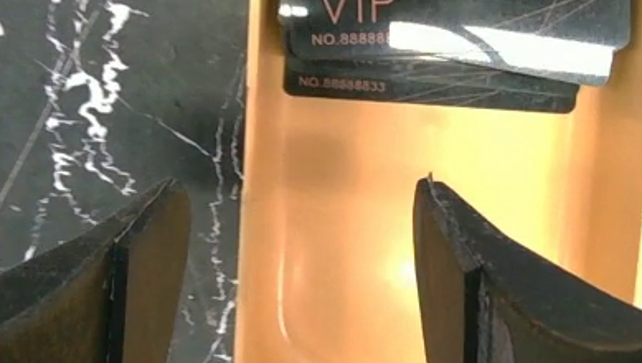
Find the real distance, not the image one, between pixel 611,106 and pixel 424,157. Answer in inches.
about 2.1 in

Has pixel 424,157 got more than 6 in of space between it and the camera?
yes

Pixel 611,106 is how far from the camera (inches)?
about 7.7 in

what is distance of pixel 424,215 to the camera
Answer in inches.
about 5.0 in

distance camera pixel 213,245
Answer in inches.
about 8.7 in

